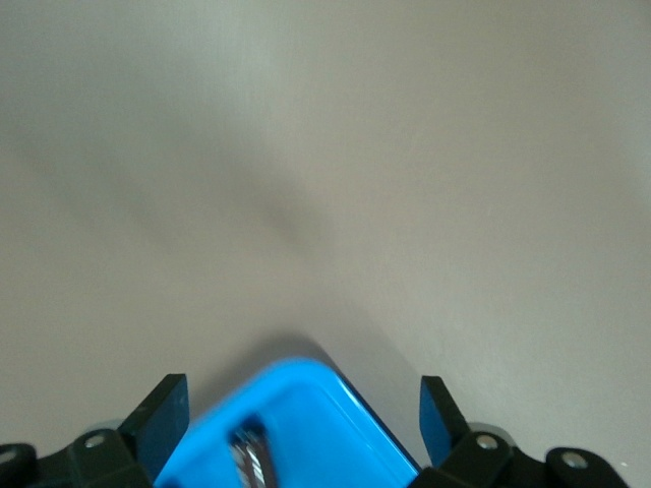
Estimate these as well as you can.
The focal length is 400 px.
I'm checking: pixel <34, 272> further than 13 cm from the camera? yes
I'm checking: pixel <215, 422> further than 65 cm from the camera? no
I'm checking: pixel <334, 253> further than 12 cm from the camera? yes
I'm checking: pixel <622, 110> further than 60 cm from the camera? no
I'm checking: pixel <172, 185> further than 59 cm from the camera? no
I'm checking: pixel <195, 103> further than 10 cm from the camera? yes
